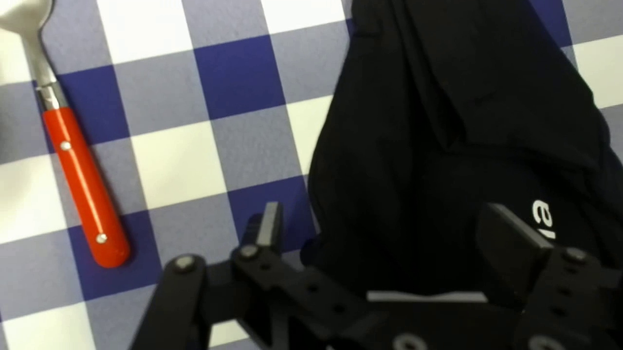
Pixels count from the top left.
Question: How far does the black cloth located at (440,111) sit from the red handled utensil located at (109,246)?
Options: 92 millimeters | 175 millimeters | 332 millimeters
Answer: 175 millimeters

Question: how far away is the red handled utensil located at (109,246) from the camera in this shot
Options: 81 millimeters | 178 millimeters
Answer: 178 millimeters

